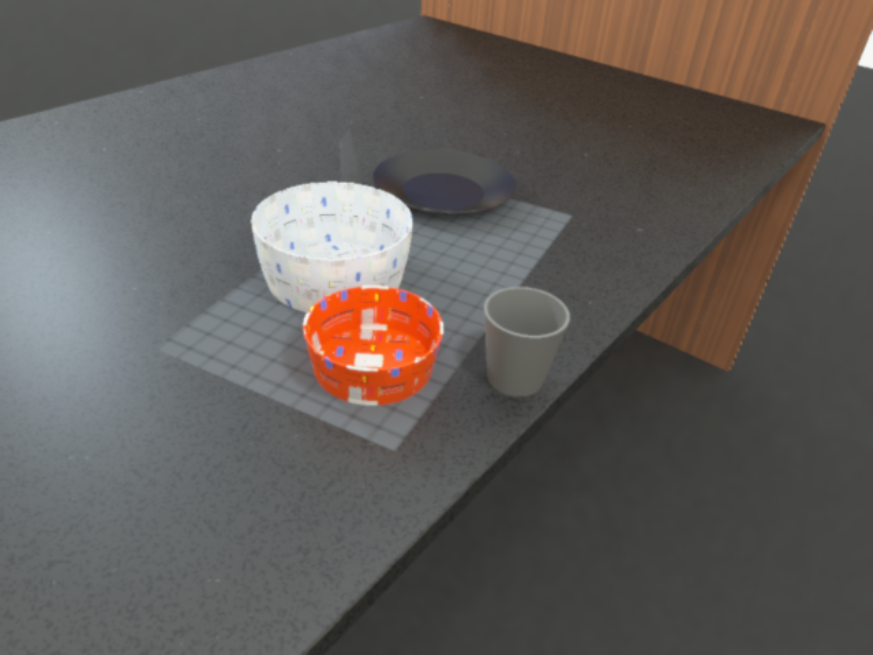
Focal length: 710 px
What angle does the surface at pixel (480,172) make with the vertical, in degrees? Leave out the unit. 66
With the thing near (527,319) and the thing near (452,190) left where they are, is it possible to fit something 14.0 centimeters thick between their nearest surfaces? yes
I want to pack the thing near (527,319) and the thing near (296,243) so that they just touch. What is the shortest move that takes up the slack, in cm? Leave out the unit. 13.7
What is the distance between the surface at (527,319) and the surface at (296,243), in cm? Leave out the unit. 34.2
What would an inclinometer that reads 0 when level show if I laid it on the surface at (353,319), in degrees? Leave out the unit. 80
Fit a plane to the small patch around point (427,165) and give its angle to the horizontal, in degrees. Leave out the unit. 23
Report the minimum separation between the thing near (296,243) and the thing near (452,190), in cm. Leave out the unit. 8.6
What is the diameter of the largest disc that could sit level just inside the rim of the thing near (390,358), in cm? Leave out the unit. 13.6
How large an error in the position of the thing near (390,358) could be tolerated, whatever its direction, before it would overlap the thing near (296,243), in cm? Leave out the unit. 1.3
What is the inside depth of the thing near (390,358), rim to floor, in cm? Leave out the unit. 4.9
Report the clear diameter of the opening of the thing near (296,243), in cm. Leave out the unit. 18.2
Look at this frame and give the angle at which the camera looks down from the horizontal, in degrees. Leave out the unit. 37
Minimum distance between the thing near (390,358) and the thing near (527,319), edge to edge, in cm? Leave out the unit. 4.3
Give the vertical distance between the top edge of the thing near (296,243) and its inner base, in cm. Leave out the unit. 8.0
